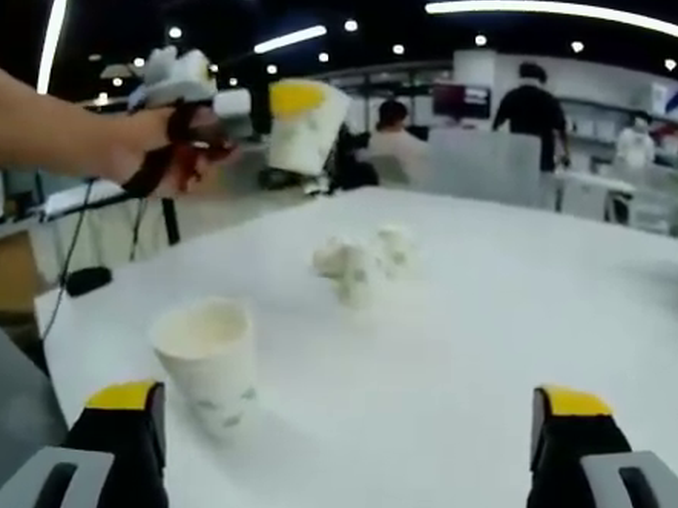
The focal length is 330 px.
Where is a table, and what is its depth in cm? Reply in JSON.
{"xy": [451, 333], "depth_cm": 34.7}
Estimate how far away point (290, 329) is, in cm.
36.6
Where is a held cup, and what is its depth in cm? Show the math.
Location: (306, 126)
Edges: (273, 119), (336, 136)
Span in the image = √((336 − 273)² + (136 − 119)²) = 65 px
True span ≈ 6.1 cm
Distance = focal length × true span ÷ span in the image = 330 × 6.1 ÷ 65 = 31.0 cm
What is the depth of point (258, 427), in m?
0.225
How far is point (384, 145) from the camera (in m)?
2.270
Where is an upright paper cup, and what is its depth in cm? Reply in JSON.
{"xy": [209, 362], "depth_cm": 17.2}
